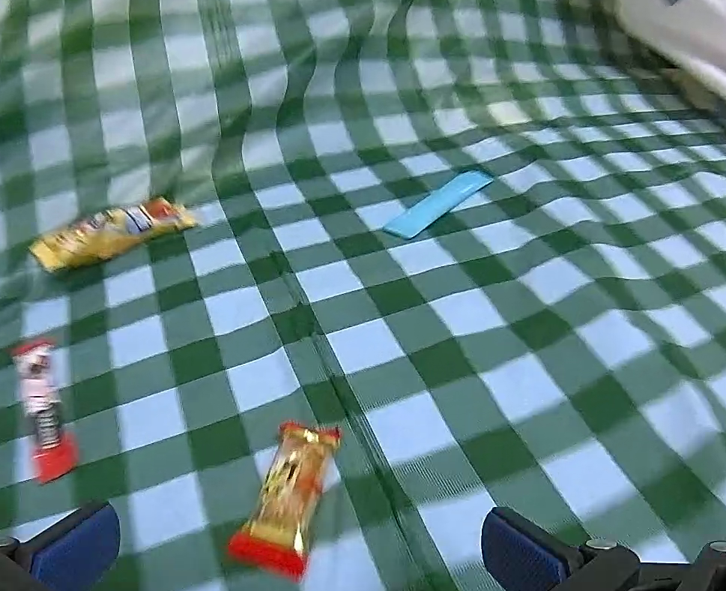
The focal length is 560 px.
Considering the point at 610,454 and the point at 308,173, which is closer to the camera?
the point at 610,454

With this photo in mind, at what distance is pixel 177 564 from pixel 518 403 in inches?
6.51

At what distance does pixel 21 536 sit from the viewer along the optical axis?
20.1cm

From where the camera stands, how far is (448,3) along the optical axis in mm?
507

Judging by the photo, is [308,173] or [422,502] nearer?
[422,502]

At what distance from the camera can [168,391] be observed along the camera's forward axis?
27.0 centimetres

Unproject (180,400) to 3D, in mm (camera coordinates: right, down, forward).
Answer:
(-90, 51, 264)

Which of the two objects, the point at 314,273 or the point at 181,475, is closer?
the point at 181,475

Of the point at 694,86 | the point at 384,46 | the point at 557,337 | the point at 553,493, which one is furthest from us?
the point at 694,86

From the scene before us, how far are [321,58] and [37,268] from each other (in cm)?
28.3

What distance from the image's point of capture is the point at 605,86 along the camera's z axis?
1.851 feet

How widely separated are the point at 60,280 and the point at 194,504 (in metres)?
0.211

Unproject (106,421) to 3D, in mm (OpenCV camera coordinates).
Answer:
(-128, 61, 255)

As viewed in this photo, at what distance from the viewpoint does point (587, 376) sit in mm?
259

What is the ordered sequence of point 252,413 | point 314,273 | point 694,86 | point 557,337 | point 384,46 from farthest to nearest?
1. point 694,86
2. point 384,46
3. point 314,273
4. point 557,337
5. point 252,413

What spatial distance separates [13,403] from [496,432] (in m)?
0.256

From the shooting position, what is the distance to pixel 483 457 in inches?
8.97

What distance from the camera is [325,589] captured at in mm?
182

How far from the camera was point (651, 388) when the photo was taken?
24.8 cm

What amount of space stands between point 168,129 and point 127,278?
0.133 meters

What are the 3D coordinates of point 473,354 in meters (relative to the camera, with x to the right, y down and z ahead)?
(0.055, 0.028, 0.276)

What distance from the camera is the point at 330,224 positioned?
382mm

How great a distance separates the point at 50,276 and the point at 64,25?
207 millimetres
